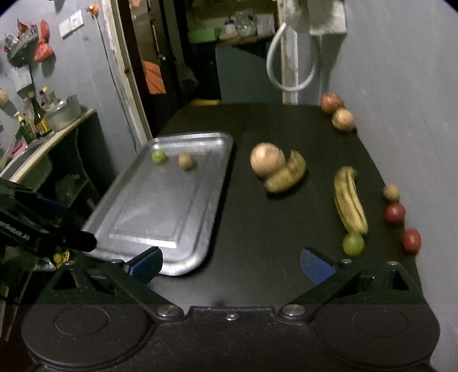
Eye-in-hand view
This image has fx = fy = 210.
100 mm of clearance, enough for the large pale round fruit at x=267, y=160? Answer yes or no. yes
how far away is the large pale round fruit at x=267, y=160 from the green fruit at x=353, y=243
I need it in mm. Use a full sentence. In the real scene, the green fruit at x=353, y=243 and the large pale round fruit at x=267, y=160 are separated by 162 mm, point to point.
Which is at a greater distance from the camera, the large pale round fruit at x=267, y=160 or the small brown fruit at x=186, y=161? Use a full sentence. Given the large pale round fruit at x=267, y=160 and the small brown fruit at x=186, y=161, the farther one from the lens is the small brown fruit.
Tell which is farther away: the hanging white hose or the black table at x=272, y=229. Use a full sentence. Given the hanging white hose and the black table, the farther one from the lens is the hanging white hose.
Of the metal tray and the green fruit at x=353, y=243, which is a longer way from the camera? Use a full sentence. In this photo, of the metal tray and the green fruit at x=353, y=243, the more distant one is the metal tray.
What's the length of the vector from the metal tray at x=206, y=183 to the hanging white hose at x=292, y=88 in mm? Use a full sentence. The Euclidean distance from the metal tray to the hanging white hose measures 547 mm.
